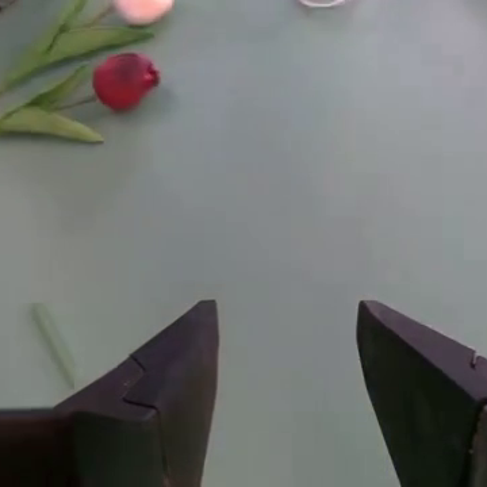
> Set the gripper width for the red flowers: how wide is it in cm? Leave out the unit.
4.5
